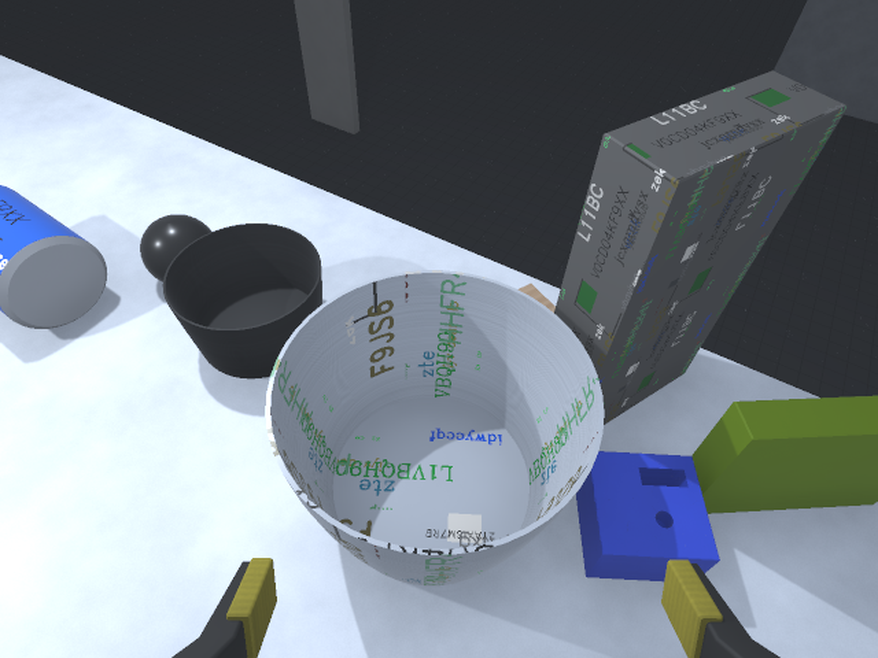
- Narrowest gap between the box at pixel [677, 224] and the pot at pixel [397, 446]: 0.7 cm
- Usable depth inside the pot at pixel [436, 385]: 10.3 cm
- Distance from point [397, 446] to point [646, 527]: 15.6 cm
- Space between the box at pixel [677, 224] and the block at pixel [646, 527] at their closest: 2.2 cm
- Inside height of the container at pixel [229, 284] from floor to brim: 5.6 cm
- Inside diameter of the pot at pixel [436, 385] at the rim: 15.9 cm
